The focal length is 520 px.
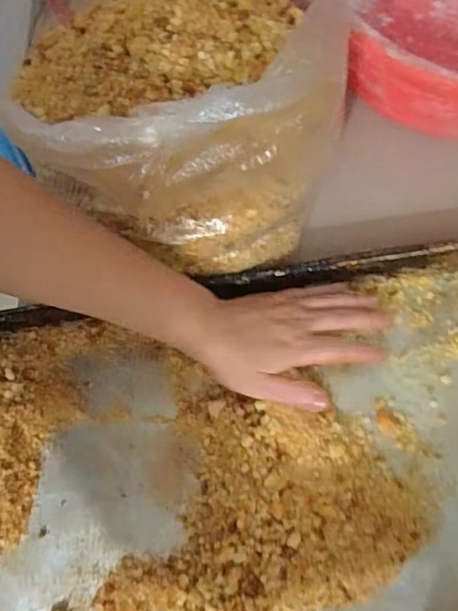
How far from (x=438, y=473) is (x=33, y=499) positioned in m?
0.35

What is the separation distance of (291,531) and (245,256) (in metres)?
0.23

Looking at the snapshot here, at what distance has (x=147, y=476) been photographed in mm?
457

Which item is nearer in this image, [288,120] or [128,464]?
[288,120]

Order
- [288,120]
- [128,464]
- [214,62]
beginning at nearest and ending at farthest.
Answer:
[288,120], [214,62], [128,464]

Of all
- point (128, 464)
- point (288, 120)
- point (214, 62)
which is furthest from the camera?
point (128, 464)

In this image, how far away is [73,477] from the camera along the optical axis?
18.08 inches

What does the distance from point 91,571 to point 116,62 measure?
42.2 cm

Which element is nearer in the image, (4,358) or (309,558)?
(309,558)

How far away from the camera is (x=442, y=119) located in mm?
483

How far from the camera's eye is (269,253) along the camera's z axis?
469 millimetres

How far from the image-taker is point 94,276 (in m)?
0.39

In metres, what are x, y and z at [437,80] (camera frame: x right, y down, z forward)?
(0.169, -0.183, 0.414)

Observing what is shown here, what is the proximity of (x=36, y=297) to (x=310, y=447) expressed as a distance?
9.85 inches

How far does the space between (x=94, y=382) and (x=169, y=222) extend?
171 millimetres

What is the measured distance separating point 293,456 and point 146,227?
0.747 feet

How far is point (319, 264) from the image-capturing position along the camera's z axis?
467 mm

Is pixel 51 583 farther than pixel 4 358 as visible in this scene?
No

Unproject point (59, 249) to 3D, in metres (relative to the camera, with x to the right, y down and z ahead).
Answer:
(-0.119, -0.040, 0.364)

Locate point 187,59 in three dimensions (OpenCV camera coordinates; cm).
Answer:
(-3.3, -19.7, 40.9)

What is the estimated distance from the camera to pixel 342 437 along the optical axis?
447 millimetres

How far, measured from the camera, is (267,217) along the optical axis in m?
0.42

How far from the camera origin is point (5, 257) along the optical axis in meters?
0.35
